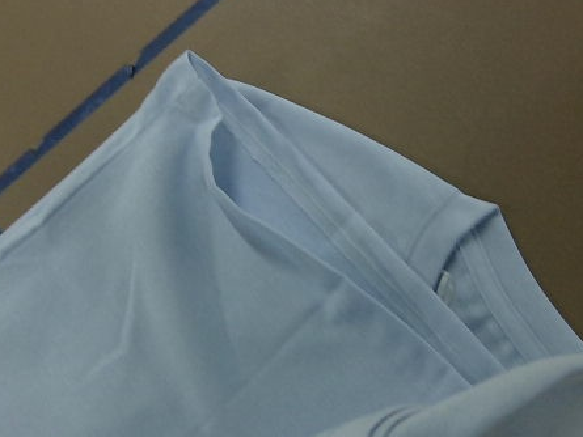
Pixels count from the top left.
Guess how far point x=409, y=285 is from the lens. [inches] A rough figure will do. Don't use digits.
twelve inches
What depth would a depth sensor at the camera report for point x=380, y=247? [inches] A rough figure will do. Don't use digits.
twelve inches
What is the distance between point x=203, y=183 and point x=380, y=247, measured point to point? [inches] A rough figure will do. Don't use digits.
four inches
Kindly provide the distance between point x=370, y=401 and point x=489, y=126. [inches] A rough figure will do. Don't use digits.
six inches
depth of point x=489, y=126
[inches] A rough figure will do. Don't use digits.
twelve inches
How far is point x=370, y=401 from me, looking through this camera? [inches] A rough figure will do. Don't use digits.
twelve inches
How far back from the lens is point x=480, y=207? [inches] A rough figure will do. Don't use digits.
twelve inches
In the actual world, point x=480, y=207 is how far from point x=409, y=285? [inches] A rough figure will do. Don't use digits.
two inches
